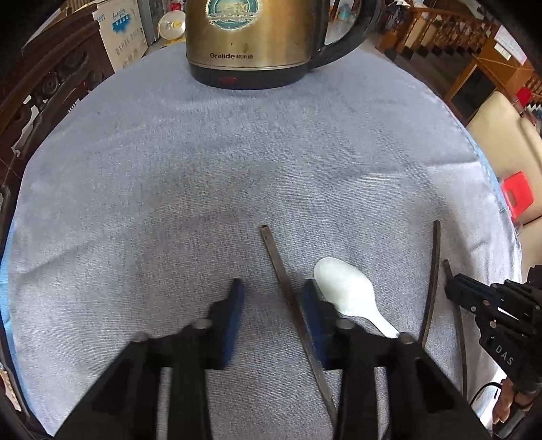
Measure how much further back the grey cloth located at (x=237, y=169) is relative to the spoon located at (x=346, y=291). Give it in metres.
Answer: 0.025 m
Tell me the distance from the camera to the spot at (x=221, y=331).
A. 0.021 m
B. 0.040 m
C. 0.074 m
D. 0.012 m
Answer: C
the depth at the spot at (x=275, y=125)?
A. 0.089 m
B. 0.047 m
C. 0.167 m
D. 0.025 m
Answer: C
